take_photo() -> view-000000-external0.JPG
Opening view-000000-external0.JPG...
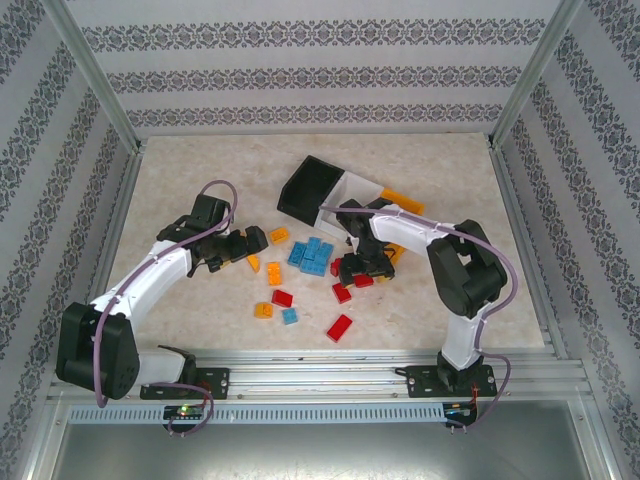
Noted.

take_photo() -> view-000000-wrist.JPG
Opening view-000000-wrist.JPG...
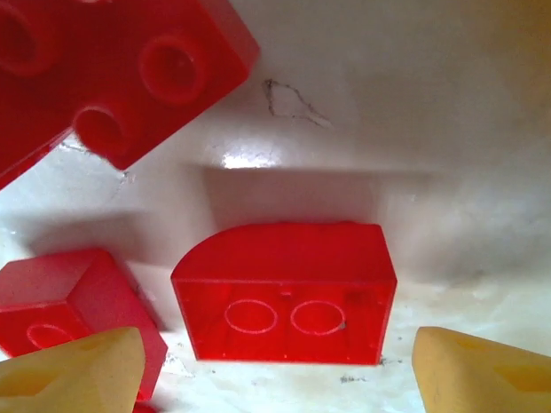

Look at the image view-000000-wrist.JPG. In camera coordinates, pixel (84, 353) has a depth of 7.4 centimetres.
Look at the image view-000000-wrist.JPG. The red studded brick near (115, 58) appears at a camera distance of 5.1 centimetres.
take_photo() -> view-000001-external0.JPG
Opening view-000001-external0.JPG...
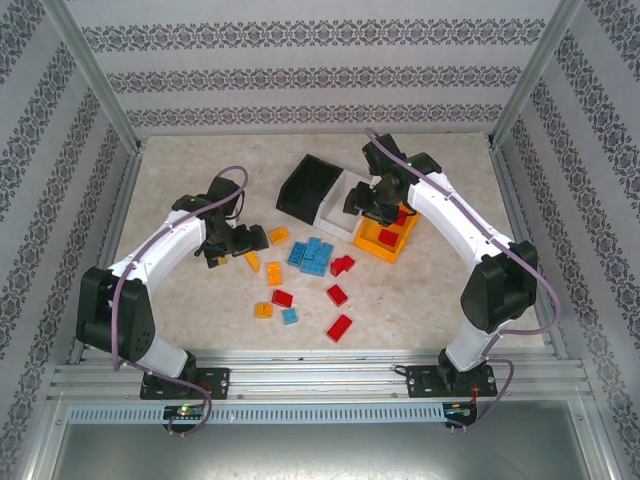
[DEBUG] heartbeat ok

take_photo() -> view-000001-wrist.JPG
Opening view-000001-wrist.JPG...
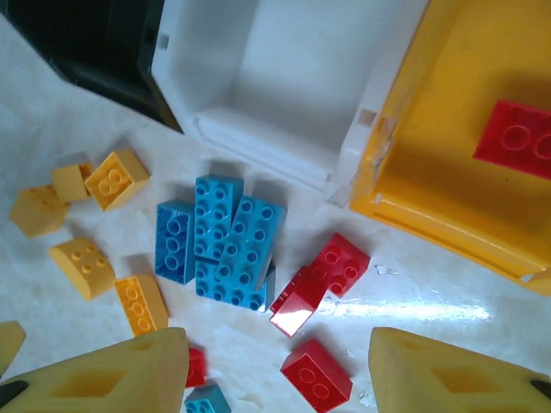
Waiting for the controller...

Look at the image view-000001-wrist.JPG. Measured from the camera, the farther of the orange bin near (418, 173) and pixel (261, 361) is pixel (261, 361).
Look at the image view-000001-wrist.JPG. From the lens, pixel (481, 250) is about 18.8 centimetres away.
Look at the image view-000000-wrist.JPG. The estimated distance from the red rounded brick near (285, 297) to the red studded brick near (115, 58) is 5.6 centimetres.
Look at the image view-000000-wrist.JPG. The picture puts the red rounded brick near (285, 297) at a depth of 7.8 centimetres.
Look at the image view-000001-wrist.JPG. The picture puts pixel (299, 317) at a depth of 22.8 centimetres.
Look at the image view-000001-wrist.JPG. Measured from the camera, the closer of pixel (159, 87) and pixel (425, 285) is pixel (159, 87).
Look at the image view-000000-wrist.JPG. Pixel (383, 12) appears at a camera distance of 6.5 centimetres.
